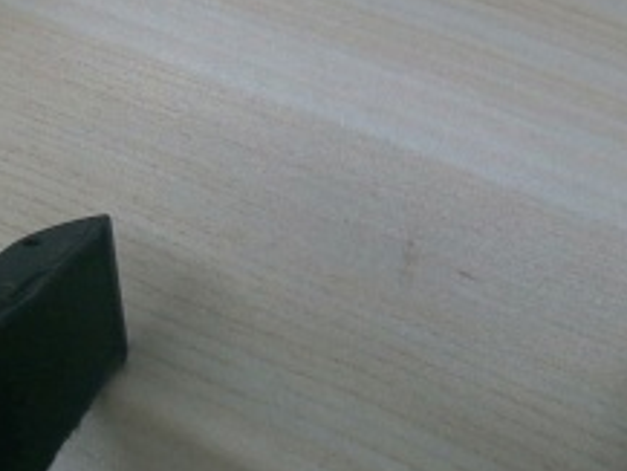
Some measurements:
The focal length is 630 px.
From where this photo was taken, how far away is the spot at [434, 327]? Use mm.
100 millimeters.

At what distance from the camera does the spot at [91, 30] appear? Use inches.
5.1 inches.

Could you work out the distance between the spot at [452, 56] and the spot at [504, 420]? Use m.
0.069 meters.

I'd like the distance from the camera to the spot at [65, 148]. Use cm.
11.8 centimeters.

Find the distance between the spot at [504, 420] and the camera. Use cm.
9.3 centimeters.

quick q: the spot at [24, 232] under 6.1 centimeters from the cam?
No.

